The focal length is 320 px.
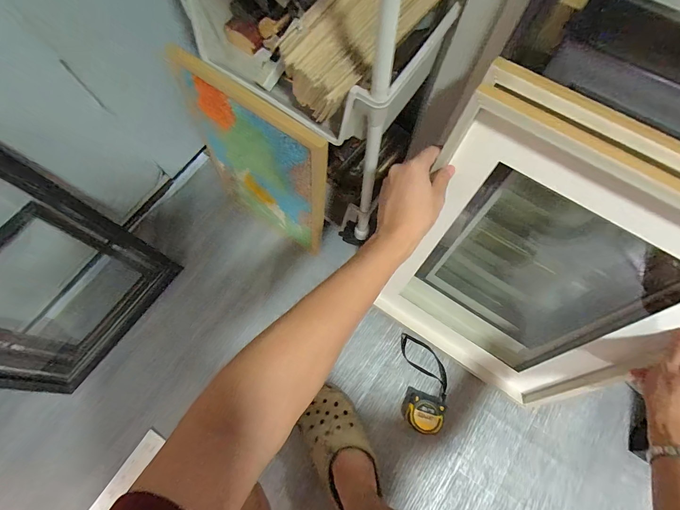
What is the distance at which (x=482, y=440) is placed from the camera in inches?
25.19

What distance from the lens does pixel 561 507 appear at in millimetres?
610

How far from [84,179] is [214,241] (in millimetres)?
270

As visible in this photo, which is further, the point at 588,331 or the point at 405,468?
the point at 405,468

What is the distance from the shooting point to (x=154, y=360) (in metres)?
0.766

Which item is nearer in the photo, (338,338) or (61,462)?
(338,338)

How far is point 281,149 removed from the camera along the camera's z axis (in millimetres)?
473

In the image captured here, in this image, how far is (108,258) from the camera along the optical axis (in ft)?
2.444

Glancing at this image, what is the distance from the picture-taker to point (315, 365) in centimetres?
28.7

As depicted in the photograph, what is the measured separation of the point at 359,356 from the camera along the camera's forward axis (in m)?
0.687

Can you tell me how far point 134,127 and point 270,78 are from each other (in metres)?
0.363

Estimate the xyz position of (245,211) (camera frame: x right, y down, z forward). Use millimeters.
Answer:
(-223, -103, 765)

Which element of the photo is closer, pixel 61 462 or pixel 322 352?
pixel 322 352

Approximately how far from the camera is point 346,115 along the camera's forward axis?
37.8 centimetres

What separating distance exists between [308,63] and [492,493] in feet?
2.566

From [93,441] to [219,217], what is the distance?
587 millimetres

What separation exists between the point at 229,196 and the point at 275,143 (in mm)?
337

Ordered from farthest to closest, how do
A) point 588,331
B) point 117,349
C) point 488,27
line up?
1. point 117,349
2. point 588,331
3. point 488,27

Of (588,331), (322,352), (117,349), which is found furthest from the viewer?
(117,349)

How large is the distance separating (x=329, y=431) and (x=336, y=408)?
4.0cm

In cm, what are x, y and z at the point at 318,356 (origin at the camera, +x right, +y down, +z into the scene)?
(-1.9, 9.1, 29.0)

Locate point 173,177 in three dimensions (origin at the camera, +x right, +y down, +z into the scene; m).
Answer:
(-0.390, -0.181, 0.758)

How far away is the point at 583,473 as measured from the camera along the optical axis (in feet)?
2.056
